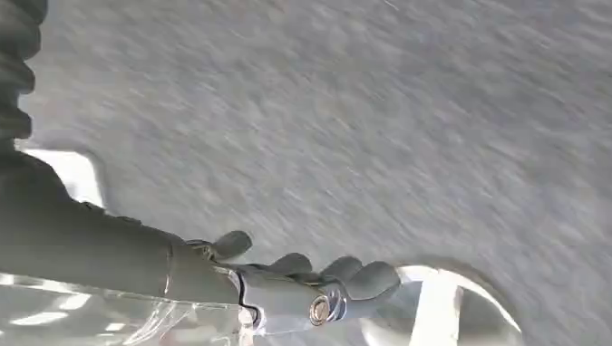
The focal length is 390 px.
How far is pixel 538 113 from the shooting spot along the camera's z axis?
679mm

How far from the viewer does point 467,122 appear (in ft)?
2.39

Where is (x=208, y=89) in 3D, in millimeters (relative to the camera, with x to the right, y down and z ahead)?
(-232, -201, 927)

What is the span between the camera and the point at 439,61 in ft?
2.33

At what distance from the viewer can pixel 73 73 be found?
1.10m

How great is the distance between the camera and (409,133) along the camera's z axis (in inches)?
30.72

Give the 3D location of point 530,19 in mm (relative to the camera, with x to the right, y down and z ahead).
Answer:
(365, -250, 632)

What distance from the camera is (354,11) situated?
2.428ft

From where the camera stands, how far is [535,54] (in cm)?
64.9

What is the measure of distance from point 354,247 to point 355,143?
0.835 feet

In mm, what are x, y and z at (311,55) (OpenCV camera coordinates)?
(11, -242, 802)

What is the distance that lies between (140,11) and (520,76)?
2.799 ft

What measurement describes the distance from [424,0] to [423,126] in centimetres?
22.9

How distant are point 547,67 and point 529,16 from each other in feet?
0.29

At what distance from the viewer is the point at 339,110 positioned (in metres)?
0.82

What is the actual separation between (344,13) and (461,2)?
8.33 inches

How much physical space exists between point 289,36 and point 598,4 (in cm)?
52.7

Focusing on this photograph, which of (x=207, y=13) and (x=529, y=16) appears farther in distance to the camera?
(x=207, y=13)

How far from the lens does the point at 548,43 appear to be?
0.64 metres
